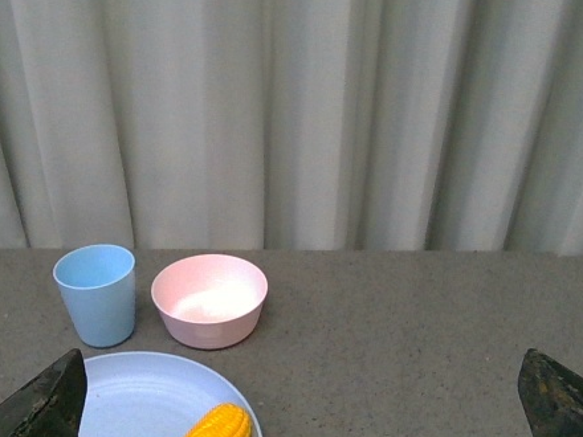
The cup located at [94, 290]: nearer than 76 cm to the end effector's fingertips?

Yes

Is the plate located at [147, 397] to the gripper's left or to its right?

The plate located at [147, 397] is positioned to the gripper's left.

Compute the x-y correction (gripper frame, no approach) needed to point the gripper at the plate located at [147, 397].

The sideways and vertical offset from the gripper's axis to the plate located at [147, 397] is 10.0 cm to the left and 28.4 cm down.

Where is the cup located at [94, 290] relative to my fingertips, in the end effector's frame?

Using the gripper's own axes, the move from the fingertips to the cup located at [94, 290] is 15.4 cm to the left, 21.5 cm down and 32.9 cm forward.

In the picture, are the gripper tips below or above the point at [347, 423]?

In the picture, the gripper tips are above the point at [347, 423].

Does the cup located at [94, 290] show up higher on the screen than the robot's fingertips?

Yes.

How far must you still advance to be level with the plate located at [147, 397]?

Moving straight along its axis, the tool tip reaches the level of the plate located at [147, 397] after 26.2 cm.

